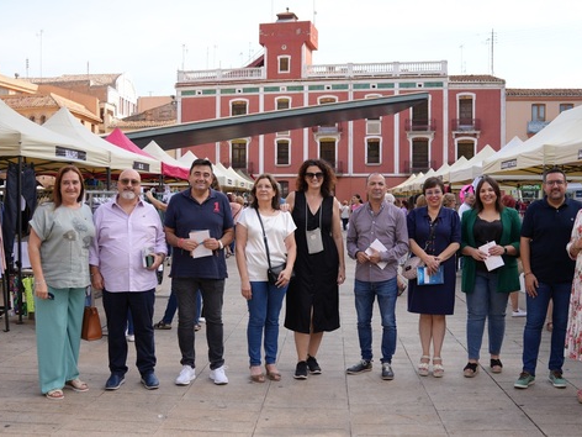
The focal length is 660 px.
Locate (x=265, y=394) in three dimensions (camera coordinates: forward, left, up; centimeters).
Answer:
(489, 19, -130)

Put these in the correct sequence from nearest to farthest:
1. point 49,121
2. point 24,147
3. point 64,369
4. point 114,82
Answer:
1. point 64,369
2. point 24,147
3. point 49,121
4. point 114,82

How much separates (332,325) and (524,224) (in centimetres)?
172

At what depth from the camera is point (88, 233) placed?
16.1 ft

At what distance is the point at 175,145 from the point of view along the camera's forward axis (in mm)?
18886

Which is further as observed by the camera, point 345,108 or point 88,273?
point 345,108

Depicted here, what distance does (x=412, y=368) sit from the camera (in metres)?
5.66

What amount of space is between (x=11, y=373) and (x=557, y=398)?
168 inches

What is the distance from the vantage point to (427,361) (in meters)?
5.47

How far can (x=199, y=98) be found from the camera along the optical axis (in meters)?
45.3

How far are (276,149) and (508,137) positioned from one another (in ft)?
50.7

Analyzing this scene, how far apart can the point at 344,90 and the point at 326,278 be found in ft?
127

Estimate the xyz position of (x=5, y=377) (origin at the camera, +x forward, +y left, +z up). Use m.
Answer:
(5.33, 2.27, -1.26)

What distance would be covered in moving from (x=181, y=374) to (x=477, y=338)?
2401 mm

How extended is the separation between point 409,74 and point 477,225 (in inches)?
1514

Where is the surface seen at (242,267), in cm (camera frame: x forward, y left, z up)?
(510, 37, -38)

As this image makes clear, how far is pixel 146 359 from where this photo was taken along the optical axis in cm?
507

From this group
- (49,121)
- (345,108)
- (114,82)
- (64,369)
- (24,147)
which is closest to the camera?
(64,369)

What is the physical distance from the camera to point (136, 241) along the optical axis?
197 inches

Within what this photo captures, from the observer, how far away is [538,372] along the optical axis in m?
5.49

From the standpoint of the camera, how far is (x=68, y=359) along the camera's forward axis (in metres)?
4.97

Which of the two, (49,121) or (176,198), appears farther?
(49,121)
